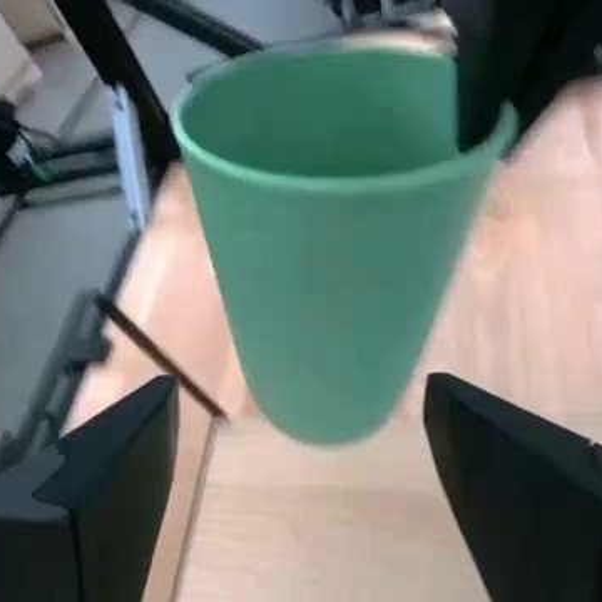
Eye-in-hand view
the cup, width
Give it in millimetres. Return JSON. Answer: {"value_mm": 69}
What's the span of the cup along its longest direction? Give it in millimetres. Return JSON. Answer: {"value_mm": 106}
